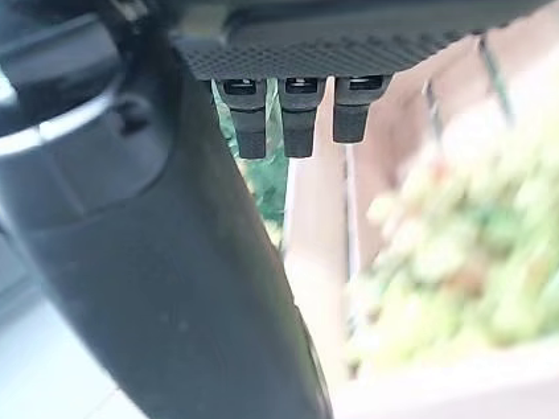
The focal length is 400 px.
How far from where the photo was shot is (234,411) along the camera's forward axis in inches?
3.52

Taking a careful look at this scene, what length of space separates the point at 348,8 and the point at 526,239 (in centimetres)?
24.9

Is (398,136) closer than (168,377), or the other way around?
(168,377)

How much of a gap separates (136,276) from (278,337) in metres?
0.04

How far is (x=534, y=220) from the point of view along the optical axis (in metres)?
0.26

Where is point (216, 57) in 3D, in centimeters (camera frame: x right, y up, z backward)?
(-1.1, 2.6, -6.7)

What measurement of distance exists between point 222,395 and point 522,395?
169 millimetres

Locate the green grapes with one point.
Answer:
[489,258]

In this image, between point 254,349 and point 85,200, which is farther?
point 254,349

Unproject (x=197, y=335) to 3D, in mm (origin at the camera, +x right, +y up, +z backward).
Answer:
(-15, -23, -74)

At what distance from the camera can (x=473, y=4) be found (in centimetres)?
5.3

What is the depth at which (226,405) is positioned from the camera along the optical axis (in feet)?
0.29

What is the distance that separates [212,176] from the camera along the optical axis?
0.211 ft

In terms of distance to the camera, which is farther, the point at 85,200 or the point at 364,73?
the point at 364,73

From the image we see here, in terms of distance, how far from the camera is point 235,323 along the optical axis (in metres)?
0.08

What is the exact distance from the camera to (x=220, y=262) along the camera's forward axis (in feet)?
0.23

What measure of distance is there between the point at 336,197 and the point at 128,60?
397 millimetres

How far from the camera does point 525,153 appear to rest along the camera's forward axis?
288mm
